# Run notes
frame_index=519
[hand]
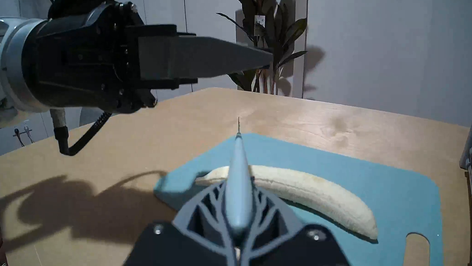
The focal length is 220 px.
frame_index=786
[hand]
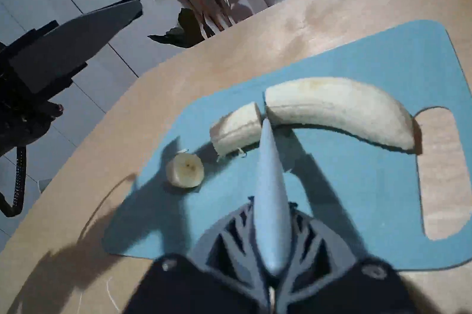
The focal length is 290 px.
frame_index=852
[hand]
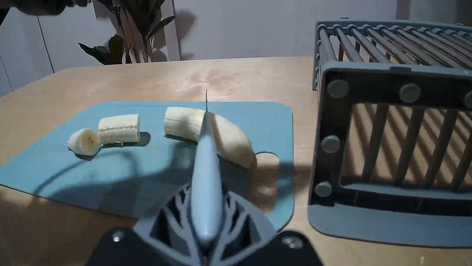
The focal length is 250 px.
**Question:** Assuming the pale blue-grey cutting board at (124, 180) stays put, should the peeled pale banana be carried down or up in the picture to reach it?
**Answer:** down

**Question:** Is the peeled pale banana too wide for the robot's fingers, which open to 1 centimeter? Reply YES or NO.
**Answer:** YES.

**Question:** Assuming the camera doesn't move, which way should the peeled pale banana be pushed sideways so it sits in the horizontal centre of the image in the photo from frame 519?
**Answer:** left

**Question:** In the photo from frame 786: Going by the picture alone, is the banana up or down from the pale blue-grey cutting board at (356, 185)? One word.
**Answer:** up

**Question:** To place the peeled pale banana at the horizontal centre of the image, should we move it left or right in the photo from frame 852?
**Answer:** right

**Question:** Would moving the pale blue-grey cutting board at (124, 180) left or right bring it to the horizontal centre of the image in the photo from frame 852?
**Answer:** right

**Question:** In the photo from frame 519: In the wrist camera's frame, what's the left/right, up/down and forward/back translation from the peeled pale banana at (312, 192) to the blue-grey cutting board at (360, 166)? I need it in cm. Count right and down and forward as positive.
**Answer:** +8.5, -0.8, +7.0

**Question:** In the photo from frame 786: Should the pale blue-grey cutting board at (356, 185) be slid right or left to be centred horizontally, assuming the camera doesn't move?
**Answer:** left

